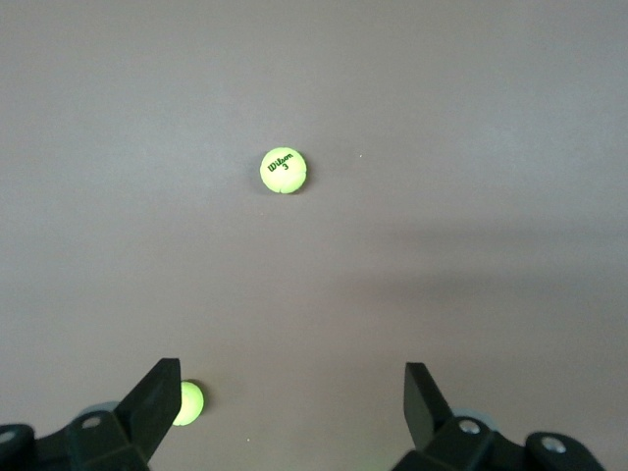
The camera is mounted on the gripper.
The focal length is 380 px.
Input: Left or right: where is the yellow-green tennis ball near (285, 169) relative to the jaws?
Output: Going by the photo, left.
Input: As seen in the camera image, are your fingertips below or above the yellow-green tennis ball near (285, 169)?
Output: In the camera image, the fingertips are below the yellow-green tennis ball near (285, 169).
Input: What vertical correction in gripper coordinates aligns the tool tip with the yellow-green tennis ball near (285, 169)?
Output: It's 13.0 centimeters up in the gripper's frame.
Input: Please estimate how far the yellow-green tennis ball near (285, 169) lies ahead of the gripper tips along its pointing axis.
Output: I'd say 39.8 centimeters.
